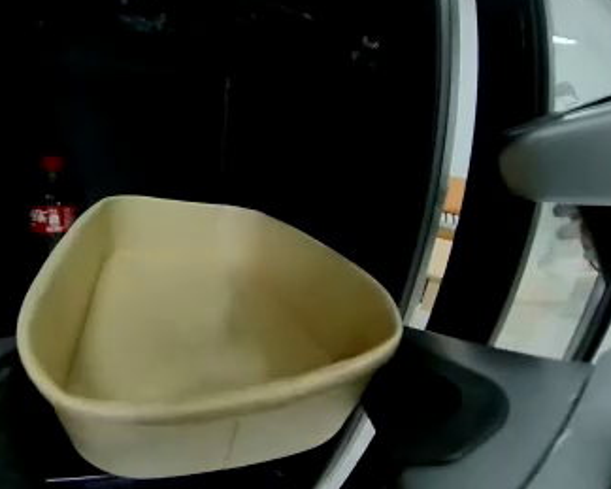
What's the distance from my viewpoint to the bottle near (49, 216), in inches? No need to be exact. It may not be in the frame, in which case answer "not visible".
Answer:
9
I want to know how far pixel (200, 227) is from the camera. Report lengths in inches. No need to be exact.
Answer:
7
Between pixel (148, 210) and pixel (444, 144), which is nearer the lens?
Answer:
pixel (148, 210)
